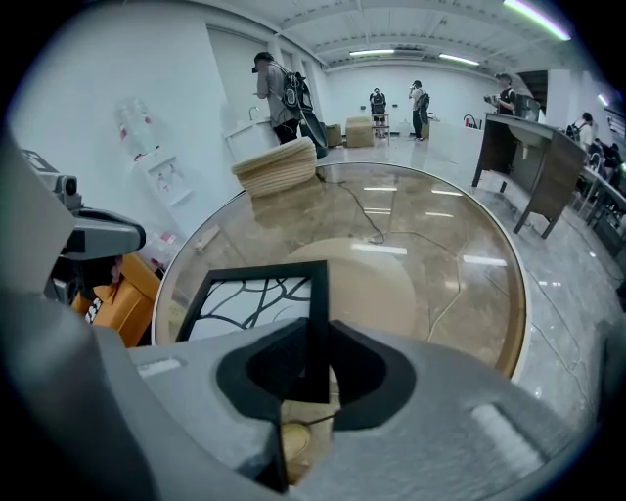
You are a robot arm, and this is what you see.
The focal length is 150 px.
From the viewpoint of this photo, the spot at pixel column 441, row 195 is 26.1 cm away.
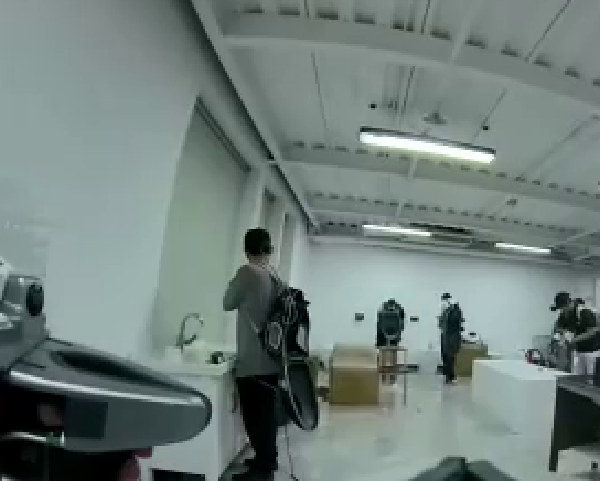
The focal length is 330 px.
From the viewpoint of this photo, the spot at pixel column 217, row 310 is 350.0 cm away.
